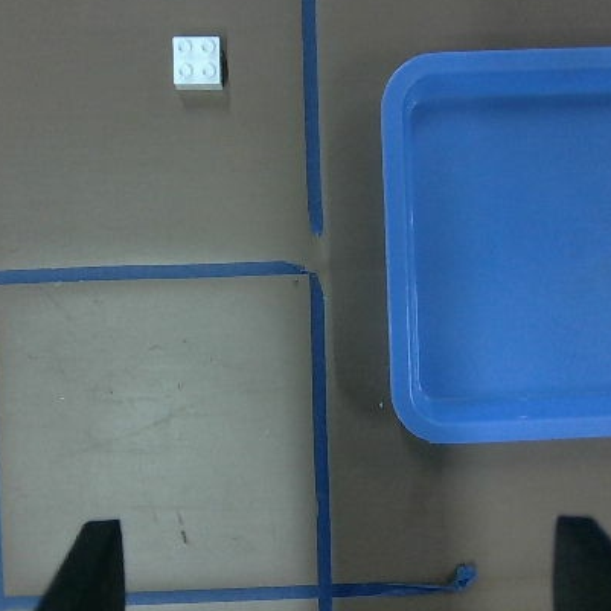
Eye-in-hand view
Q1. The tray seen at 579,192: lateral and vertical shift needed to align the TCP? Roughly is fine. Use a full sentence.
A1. Relative to where the gripper currently aims, the tray seen at 579,192 lies 194 mm to the right and 77 mm up.

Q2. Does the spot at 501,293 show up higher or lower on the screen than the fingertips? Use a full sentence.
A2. In the frame, the spot at 501,293 appears higher than the fingertips.

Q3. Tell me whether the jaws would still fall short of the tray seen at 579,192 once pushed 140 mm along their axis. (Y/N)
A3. Y.

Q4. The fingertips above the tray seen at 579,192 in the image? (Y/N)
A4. N.

